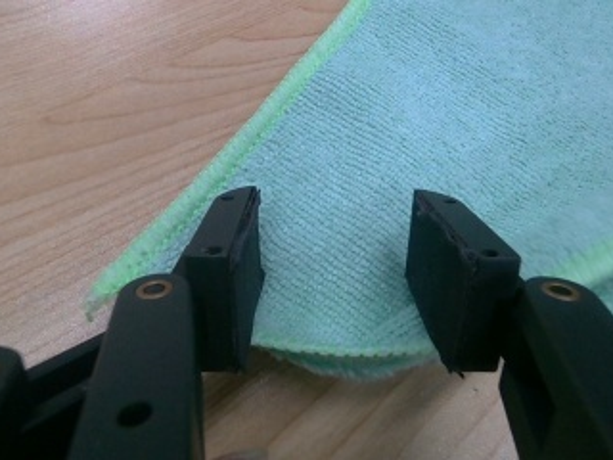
front-most of the cloth at (516,125), pixel (267,209): Pixel (267,209)
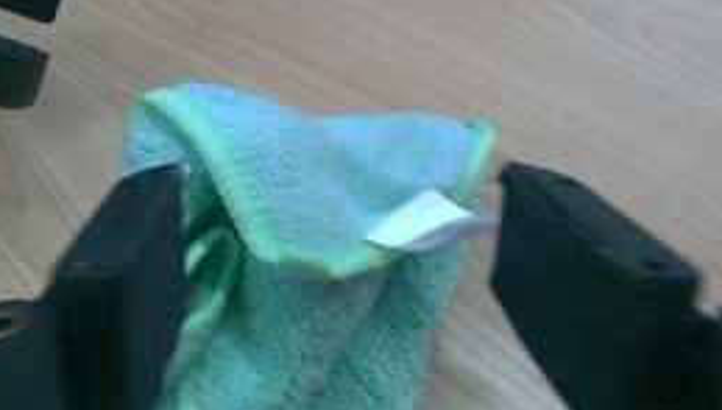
front-most of the white label at (425,221), pixel (547,319): Pixel (547,319)
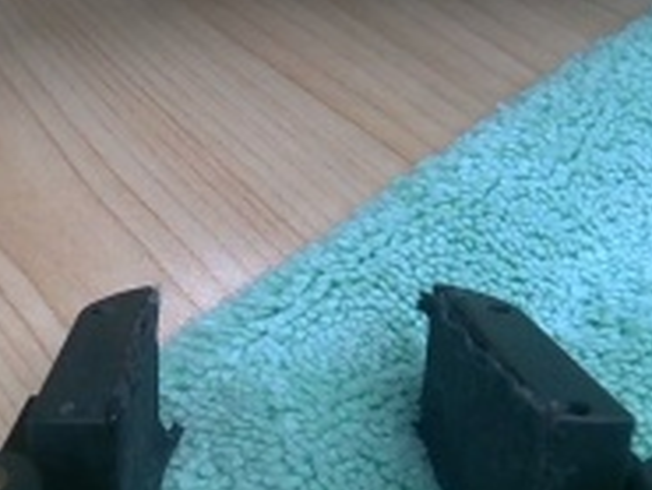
front-most of pixel (558,220), pixel (251,389): Pixel (251,389)
